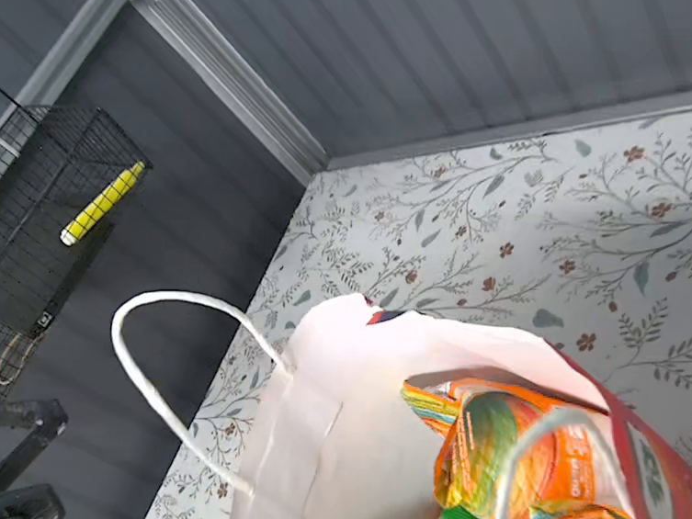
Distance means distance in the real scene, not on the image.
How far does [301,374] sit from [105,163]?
1.696 feet

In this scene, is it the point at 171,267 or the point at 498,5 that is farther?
the point at 171,267

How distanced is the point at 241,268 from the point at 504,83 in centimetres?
44.6

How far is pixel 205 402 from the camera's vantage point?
0.839m

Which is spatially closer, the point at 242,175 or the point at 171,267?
the point at 171,267

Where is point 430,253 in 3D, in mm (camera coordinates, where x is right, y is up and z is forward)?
(95, 5, 718)

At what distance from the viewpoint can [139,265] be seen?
2.686 ft

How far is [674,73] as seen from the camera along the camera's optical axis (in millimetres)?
633

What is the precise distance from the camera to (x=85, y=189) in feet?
2.414

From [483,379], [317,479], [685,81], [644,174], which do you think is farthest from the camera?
[685,81]

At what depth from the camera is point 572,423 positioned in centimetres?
26.3

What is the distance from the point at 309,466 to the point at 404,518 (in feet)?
0.278

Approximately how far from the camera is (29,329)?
1.954 ft

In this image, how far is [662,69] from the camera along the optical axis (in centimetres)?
63.4

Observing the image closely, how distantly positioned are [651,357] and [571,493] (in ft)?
0.850

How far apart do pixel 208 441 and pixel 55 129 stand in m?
0.403

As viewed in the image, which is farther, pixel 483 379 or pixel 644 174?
pixel 644 174

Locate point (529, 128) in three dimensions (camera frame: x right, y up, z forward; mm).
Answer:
(212, 141, 732)

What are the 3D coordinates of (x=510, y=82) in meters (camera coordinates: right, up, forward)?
(0.189, 0.191, 0.733)

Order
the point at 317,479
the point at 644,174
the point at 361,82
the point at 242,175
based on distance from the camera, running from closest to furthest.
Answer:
1. the point at 317,479
2. the point at 644,174
3. the point at 361,82
4. the point at 242,175

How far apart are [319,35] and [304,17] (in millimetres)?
28

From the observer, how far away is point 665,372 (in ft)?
1.557

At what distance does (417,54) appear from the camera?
2.481 ft
